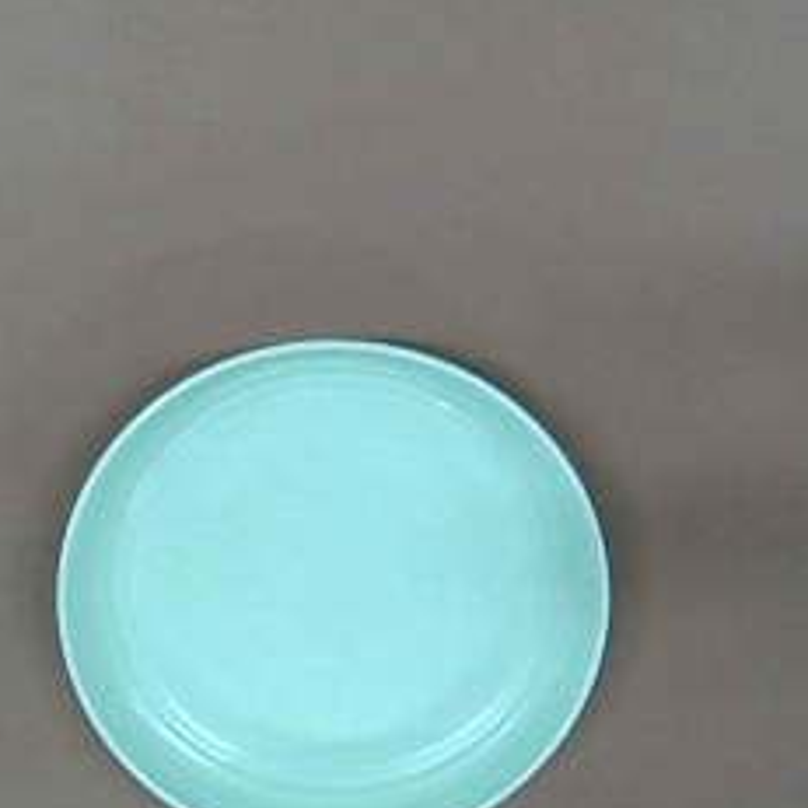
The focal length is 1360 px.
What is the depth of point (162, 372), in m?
0.492
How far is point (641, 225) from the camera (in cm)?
48.2
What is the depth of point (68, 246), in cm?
48.1
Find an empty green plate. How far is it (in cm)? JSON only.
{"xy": [327, 641], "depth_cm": 51.5}
